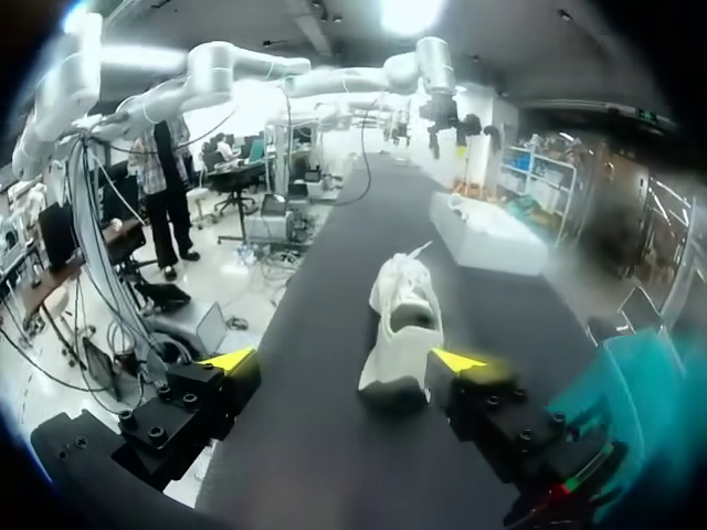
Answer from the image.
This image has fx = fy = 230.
Work out how far the point at (368, 442) is from the camera's viewpoint.
Answer: 20 cm
Looking at this photo, what's the depth of the point at (183, 252)?
Answer: 185 cm
Depth order question: does the point at (397, 296) come after the point at (412, 220) going away from the camera?
Answer: No
Where along the depth axis is the point at (303, 252), counting from the camera?
Answer: 208 cm
Depth check: is the point at (221, 336) in front of the point at (217, 231) from the camera's point of view?
Answer: Yes
